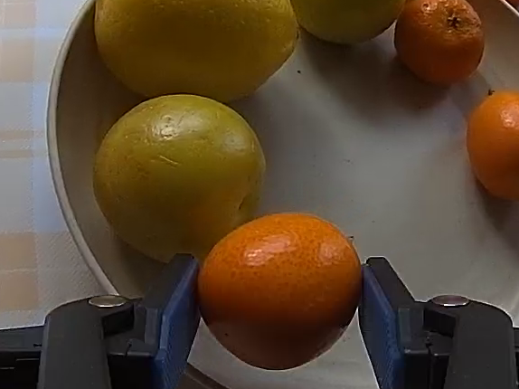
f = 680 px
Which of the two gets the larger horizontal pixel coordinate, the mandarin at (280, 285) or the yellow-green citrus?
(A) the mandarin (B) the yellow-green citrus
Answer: A
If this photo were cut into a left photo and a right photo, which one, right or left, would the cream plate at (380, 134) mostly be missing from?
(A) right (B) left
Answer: B
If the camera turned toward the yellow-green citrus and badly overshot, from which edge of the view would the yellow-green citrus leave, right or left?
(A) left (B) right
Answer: B
